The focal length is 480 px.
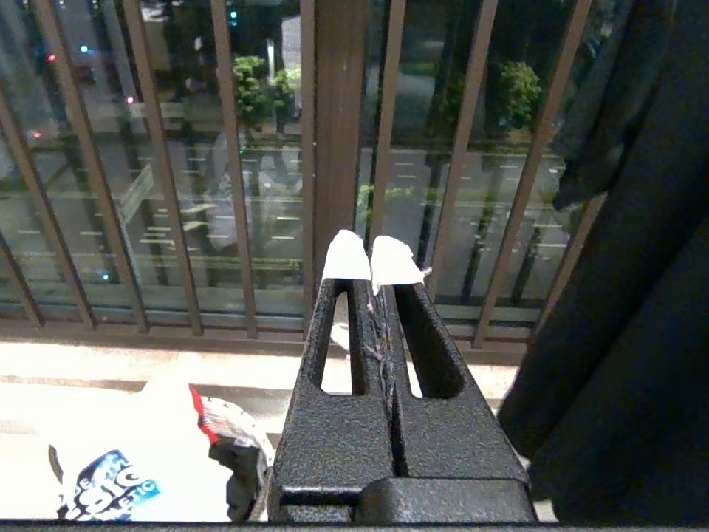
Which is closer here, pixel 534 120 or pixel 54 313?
pixel 534 120

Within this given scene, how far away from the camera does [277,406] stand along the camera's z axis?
1.128 metres

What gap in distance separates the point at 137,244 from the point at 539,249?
0.823 metres

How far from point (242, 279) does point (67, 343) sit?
47.8cm

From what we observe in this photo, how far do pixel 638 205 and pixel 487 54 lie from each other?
401mm

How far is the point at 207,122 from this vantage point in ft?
2.628

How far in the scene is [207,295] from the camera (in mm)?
1077

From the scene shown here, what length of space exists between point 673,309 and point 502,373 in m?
0.755

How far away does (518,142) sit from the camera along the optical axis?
826 mm

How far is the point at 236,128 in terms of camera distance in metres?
0.805

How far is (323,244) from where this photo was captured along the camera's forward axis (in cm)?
96.8

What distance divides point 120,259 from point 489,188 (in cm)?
75.9

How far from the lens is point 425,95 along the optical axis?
0.767 meters

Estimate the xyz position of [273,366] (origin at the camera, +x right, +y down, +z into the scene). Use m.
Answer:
(-0.189, 0.230, 1.092)

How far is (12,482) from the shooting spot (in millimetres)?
1125

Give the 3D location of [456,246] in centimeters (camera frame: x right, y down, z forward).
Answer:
(19.9, -3.9, 96.8)

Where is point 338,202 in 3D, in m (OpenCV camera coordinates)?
(-0.033, -0.118, 0.896)

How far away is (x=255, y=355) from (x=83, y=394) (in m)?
0.432

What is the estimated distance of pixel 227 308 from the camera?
1.106m

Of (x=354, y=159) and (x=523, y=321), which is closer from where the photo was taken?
(x=354, y=159)
